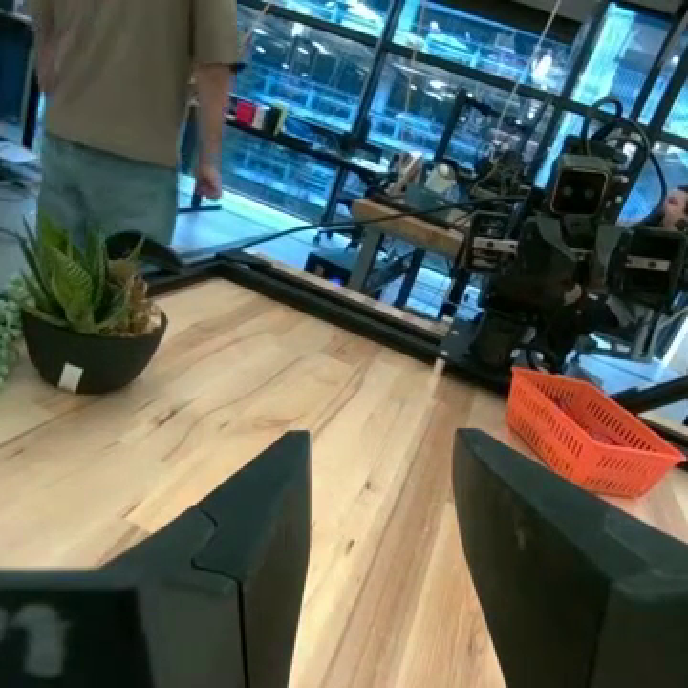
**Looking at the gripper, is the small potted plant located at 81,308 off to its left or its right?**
left

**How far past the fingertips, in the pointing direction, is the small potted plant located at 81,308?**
about 29.2 centimetres

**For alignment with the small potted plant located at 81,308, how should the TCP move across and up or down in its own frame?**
17.5 centimetres left and 5.7 centimetres down

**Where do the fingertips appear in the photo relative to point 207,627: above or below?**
above

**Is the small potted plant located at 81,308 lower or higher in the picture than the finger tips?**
higher

